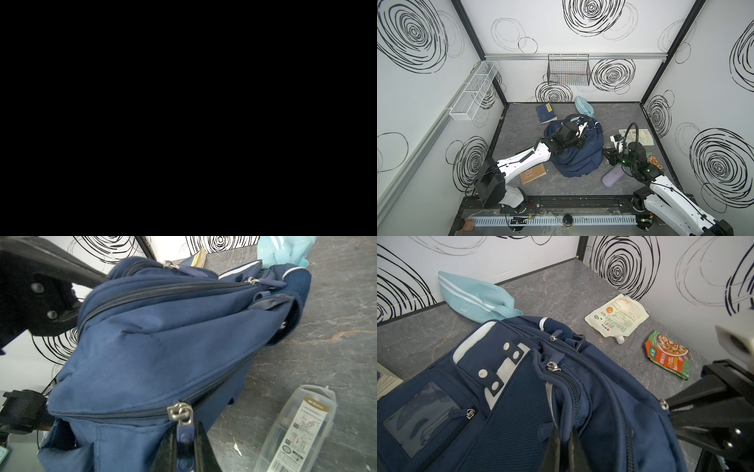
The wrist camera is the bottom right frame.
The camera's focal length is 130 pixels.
[request] How far does the camera sit from point (x=643, y=338)? In centimetres, please. A rough figure will do.
[reply] 44
[request] Which is more close to camera, point (x=682, y=310) or point (x=694, y=254)?
[reply] point (x=694, y=254)
[request] Note to self: check how much farther point (x=713, y=348) is from the camera than point (x=717, y=266). In centimetres, please. A rough figure will do.
[reply] 9
[request] Estimate the camera's range to point (x=634, y=347). In centimetres, please. A rough figure will do.
[reply] 42
